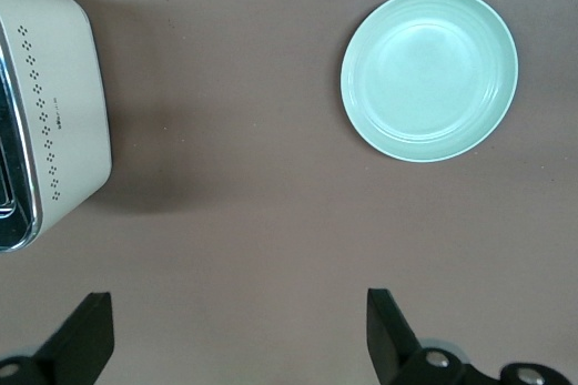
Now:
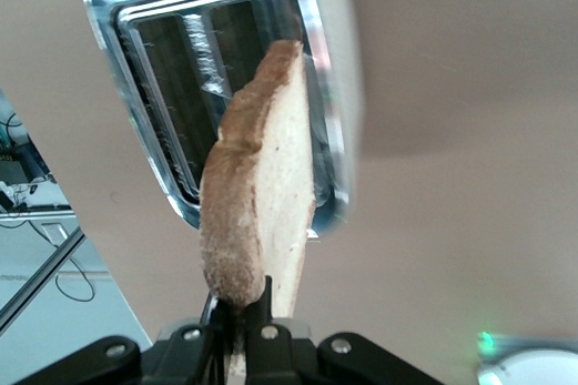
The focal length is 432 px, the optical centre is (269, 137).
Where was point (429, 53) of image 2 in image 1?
[167, 127]
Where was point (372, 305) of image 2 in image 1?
[133, 366]
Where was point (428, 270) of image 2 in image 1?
[181, 326]
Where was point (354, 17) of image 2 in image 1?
[111, 92]
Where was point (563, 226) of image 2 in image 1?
[280, 283]
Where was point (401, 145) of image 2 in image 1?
[150, 202]
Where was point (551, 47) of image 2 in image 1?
[251, 130]
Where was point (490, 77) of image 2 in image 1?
[212, 149]
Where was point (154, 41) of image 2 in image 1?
out of view
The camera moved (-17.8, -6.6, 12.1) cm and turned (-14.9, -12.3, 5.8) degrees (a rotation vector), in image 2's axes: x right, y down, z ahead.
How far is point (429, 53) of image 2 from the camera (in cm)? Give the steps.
In image 1: (167, 127)
Lens distortion: small
Corrected for the turn = (167, 127) rotated by (14.9, 12.3, -5.8) degrees = (254, 19)
Disparity in x = 254 - 429 = -175 px
Pixels from centre = 254 - 269 = -15 px
Depth = (focal length * move right - pixels from centre * move ahead) / disparity = (432 * (-17.8) - (-15) * 12.1) / (-175) = (-7689.6 - (-181.5)) / (-175) = -7508.1 / (-175) = 42.9 cm
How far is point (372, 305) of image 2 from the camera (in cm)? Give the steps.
In image 1: (133, 366)
Lens distortion: small
Corrected for the turn = (133, 366) rotated by (14.9, 12.3, -5.8) degrees = (253, 238)
Disparity in x = 253 - 372 = -119 px
Pixels from centre = 253 - 269 = -16 px
Depth = (focal length * move right - pixels from centre * move ahead) / disparity = (432 * (-17.8) - (-16) * 12.1) / (-119) = (-7689.6 - (-193.6)) / (-119) = -7496 / (-119) = 63.0 cm
